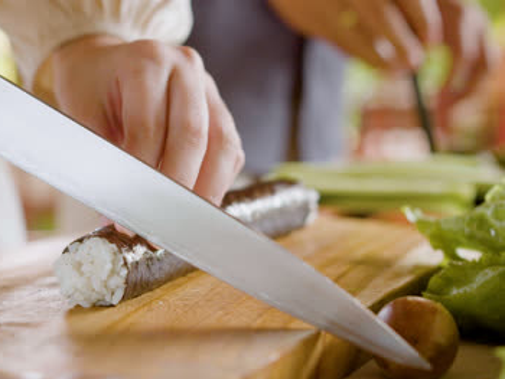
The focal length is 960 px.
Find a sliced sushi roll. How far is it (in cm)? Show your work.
Location: (153, 267)
Edge pixels: (61, 287), (318, 195)
Apparent span = √((318 − 61)² + (287 − 195)²) = 273 px
True span ≈ 12.0 cm
Depth = focal length × true span / apparent span = 960 × 12.0 / 273 = 42.2 cm
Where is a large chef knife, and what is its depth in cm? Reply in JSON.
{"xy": [146, 202], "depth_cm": 38.6}
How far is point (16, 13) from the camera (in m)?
0.508
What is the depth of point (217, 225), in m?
0.382
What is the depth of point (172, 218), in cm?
38.4
